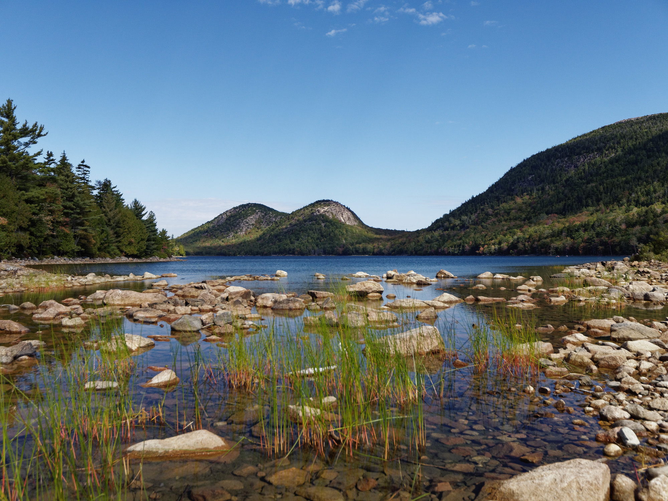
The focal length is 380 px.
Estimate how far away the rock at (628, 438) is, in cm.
503.9
